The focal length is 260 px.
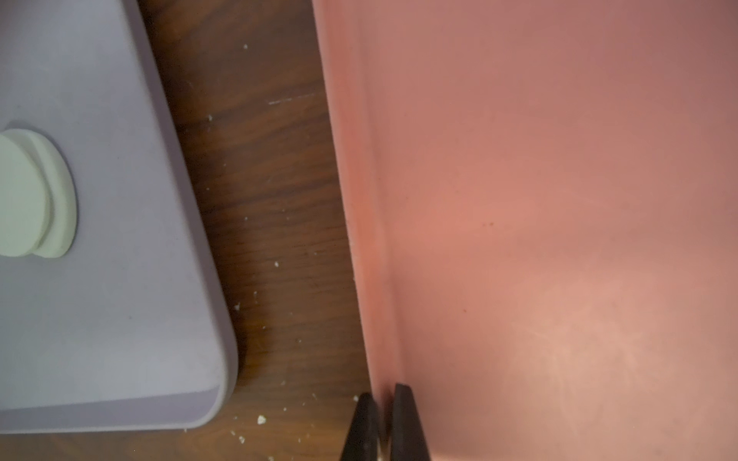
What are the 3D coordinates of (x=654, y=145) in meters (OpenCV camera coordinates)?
(0.079, -0.024, 0.071)

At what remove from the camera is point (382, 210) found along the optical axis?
9.0cm

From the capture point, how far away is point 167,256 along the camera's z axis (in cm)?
12.3

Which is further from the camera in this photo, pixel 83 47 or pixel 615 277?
pixel 83 47

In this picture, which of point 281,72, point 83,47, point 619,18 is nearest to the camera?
point 619,18

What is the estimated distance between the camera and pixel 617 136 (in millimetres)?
73

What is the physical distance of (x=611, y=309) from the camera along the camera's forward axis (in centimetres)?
7.7

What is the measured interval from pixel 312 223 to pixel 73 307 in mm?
162

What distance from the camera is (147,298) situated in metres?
0.130

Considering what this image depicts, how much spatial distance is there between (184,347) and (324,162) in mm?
112

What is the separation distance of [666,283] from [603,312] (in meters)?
0.017

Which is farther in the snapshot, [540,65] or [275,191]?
[275,191]

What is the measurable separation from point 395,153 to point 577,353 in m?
0.083

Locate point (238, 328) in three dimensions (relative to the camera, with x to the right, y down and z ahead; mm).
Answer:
(-60, 39, 118)

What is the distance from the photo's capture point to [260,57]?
98 mm

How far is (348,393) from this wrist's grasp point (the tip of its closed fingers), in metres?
0.018

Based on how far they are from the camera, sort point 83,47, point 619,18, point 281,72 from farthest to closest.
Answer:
point 83,47 → point 281,72 → point 619,18

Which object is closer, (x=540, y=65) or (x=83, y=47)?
(x=540, y=65)

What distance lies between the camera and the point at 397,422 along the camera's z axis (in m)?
0.073

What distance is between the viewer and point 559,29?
0.241ft

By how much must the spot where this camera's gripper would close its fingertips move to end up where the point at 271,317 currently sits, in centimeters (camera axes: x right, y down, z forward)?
(-4.2, -1.8, 1.7)

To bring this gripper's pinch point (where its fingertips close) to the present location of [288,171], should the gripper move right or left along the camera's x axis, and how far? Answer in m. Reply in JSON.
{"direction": "left", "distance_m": 0.032}

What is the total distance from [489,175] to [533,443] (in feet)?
0.280

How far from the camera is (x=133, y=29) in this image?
0.101 metres

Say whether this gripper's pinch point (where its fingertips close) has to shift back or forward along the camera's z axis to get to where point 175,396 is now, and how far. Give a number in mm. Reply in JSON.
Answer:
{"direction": "forward", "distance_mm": 38}

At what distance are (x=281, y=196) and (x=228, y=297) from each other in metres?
0.052

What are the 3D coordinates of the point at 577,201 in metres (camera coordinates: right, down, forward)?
(0.062, -0.010, 0.077)
